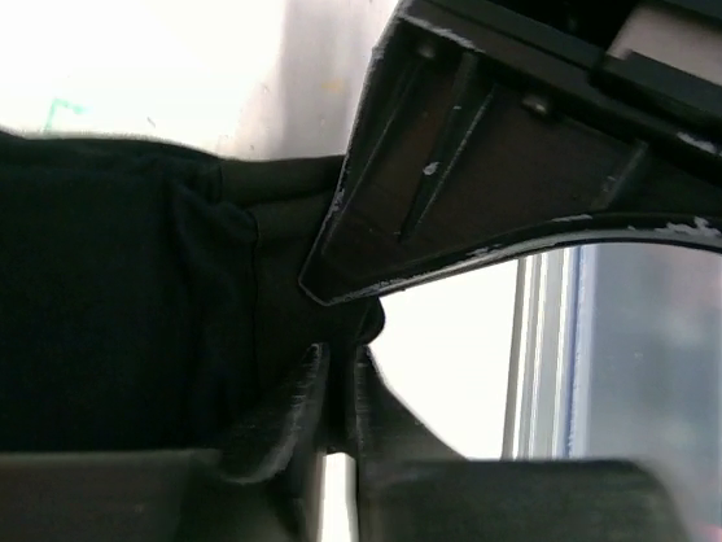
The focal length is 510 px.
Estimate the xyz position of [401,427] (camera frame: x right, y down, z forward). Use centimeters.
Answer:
(0.7, 2.7, 8.7)

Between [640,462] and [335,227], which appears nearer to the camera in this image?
[335,227]

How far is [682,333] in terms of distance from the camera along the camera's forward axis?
0.482 metres

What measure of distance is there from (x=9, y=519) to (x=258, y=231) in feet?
0.377

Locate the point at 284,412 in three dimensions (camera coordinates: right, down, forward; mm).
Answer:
(-14, 26, 94)

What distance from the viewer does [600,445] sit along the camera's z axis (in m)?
0.340

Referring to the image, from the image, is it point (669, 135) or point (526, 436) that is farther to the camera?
point (526, 436)

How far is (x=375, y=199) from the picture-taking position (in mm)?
134

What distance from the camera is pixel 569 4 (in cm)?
11.1

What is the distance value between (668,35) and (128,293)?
0.123 meters

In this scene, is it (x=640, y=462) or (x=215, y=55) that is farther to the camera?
(x=640, y=462)

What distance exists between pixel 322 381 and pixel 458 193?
0.178ft

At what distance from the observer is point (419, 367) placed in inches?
8.65

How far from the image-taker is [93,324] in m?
0.117

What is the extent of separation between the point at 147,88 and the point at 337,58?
0.078 meters

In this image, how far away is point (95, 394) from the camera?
0.382 ft

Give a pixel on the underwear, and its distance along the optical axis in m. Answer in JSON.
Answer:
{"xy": [79, 289], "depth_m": 0.115}

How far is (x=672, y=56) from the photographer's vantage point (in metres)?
0.081
